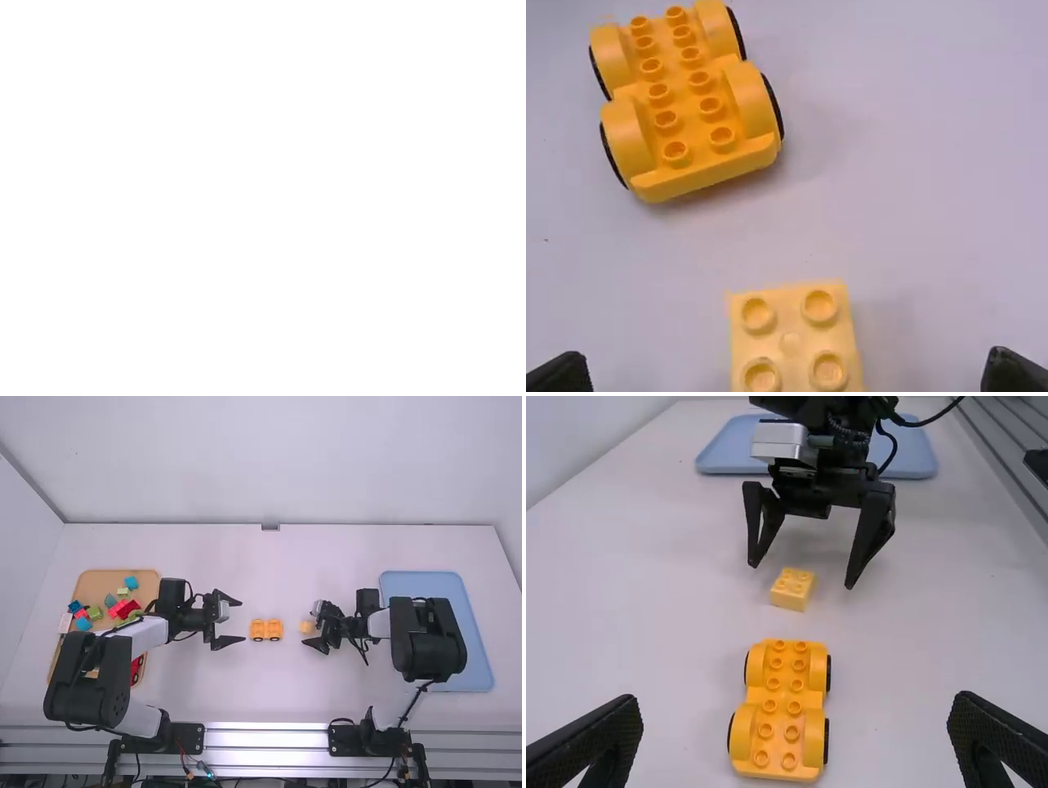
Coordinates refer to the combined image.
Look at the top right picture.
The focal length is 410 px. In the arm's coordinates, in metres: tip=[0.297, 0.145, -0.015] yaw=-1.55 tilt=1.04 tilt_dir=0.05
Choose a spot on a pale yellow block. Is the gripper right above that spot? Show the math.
Pale yellow block: pixel (796, 344)
Where the gripper would land: (784, 372)
Gap right in the picture ≈ 0.003 m
Gap up in the picture ≈ 0.007 m
Picture right, in the arm's axes = (cos(yaw), sin(yaw)) = (cos(-1.55), sin(-1.55)) = (0.021, -1.000)
Picture up, in the arm's axes = (-sin(yaw), cos(yaw)) = (1.000, 0.021)
Move = gap right × picture right + gap up × picture up = 0.003 × (0.021, -1.000) + 0.007 × (1.000, 0.021) = (0.007, -0.003) m
New position = tip + move = (0.297, 0.145) + (0.007, -0.003) = (0.304, 0.142) m
Length of the move = √(0.007² + (-0.003)²) = 0.008 m
Lined up (within 0.02 m)? 0.008 < 0.02, so yes
